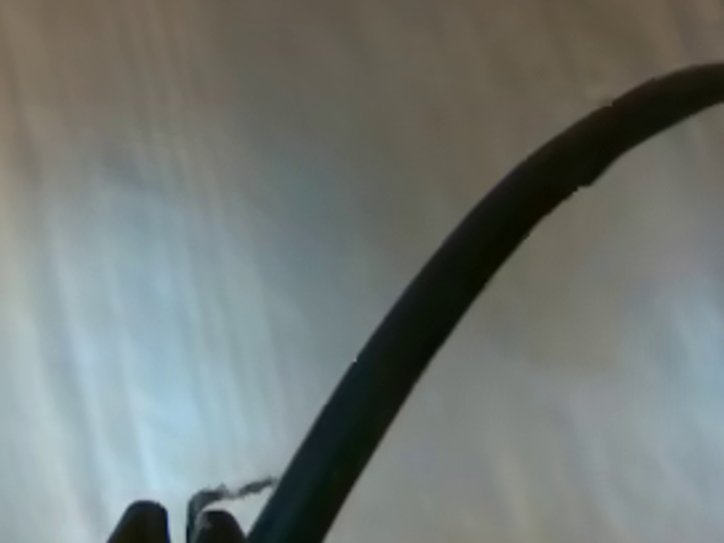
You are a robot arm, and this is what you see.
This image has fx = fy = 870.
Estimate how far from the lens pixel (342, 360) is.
roughly 22.6 cm
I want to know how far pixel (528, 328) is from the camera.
roughly 21.5 cm
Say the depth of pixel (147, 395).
roughly 23.9 cm
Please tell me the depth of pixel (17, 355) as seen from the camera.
roughly 24.7 cm
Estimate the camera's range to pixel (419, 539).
roughly 22.9 cm
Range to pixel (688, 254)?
roughly 20.5 cm
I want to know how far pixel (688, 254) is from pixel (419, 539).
roughly 9.4 cm
